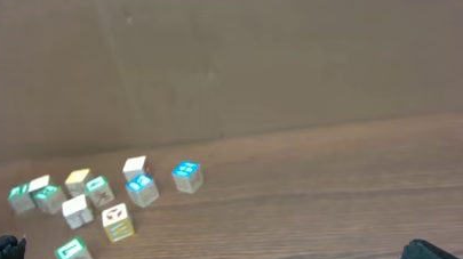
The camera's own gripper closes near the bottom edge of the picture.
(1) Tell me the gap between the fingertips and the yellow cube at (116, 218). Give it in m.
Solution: 0.397 m
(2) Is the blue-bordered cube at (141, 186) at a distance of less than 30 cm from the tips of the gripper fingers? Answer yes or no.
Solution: No
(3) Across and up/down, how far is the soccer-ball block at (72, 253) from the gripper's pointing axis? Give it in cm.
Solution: 17.3 cm to the left / 24.0 cm down
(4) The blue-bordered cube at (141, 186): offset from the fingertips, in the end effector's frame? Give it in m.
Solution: 0.114 m to the left / 0.220 m down / 0.351 m forward
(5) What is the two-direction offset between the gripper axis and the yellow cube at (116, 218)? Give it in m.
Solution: 0.135 m to the left / 0.229 m down
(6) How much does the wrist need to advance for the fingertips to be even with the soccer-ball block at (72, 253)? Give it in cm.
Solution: 24.6 cm
